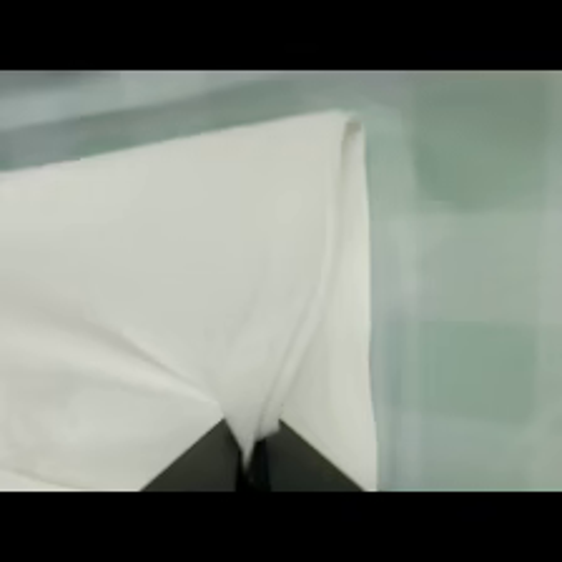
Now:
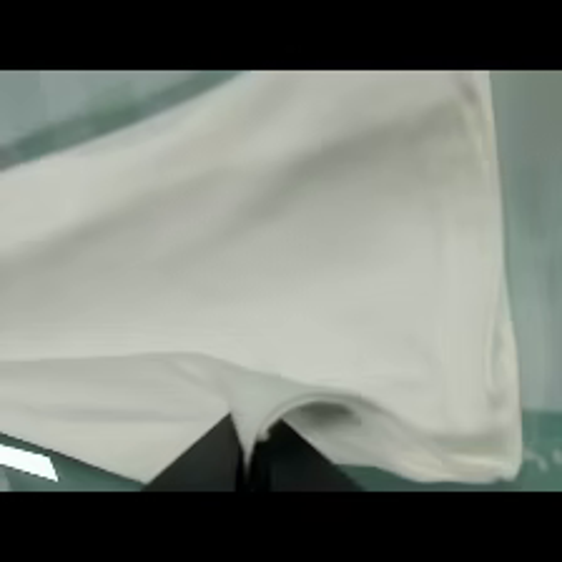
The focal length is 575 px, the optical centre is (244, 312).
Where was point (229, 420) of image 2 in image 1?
on the gripper
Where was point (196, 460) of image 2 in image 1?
on the gripper
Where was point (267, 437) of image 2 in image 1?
on the gripper
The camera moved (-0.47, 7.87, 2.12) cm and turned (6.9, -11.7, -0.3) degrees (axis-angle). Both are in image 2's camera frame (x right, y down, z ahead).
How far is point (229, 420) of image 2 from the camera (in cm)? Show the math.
In image 1: it moves with the camera, so can't triangulate
Depth: about 18.2 cm
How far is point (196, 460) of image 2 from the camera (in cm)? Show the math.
In image 1: it moves with the camera, so can't triangulate
Depth: about 14.8 cm
